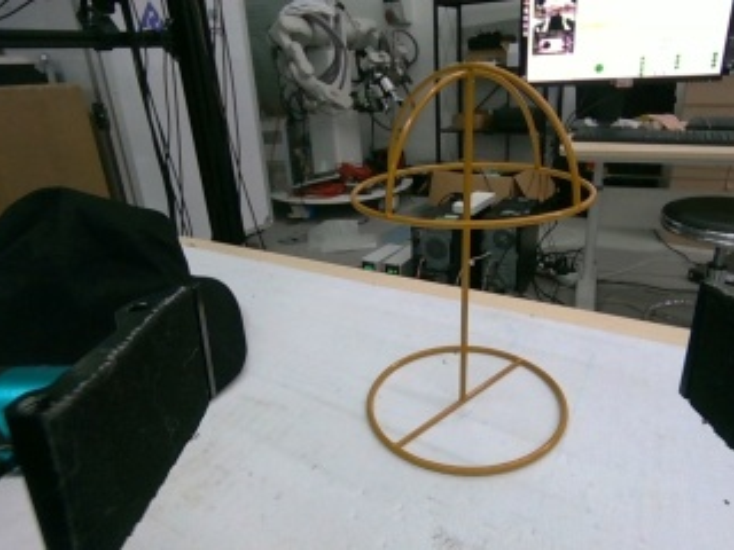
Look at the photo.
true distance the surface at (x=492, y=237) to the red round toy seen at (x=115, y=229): no red round toy in this image
